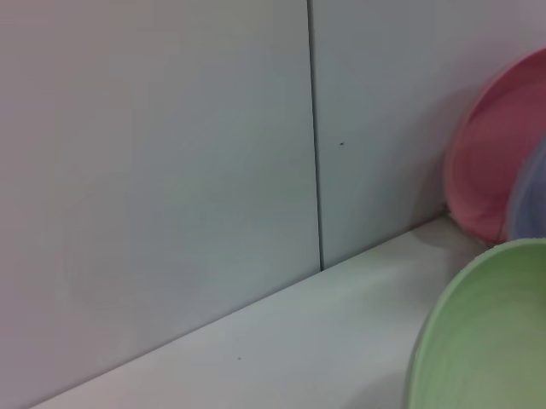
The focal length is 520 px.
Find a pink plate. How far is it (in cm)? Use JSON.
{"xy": [495, 161], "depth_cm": 51.9}
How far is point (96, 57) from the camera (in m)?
0.325
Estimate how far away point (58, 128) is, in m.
0.333
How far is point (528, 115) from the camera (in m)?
0.506
